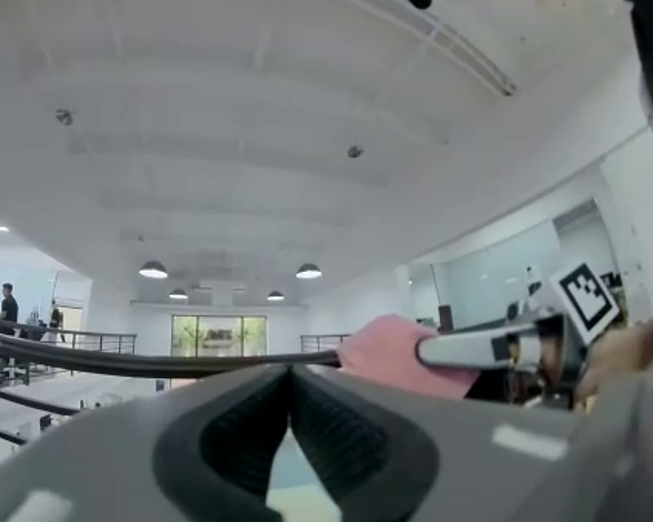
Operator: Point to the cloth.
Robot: (399,357)
